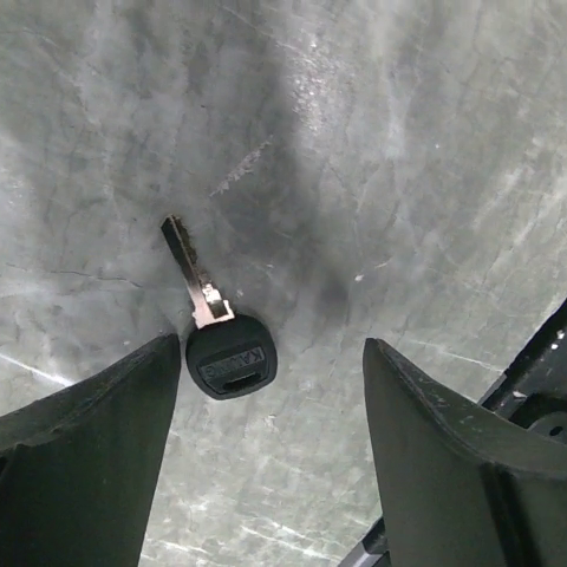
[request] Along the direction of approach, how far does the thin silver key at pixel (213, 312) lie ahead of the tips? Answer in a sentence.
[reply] Projected onto the approach axis, the distance from the fingertips to the thin silver key at pixel (213, 312) comes to 5mm.
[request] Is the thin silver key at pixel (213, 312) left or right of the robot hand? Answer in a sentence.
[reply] With respect to the fingers, the thin silver key at pixel (213, 312) is located on the left.
